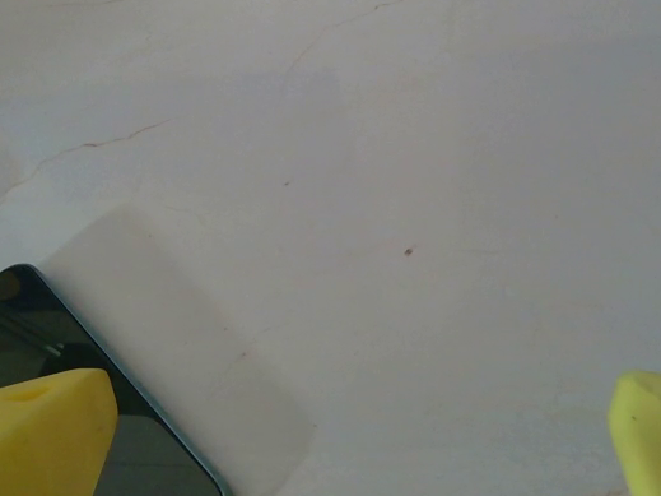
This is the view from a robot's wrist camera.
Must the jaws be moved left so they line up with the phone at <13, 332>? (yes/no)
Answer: Yes
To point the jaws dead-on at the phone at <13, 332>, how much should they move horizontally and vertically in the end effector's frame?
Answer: 0.133 m left, 0.052 m down
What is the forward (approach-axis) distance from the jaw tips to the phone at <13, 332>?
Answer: About 0.080 m
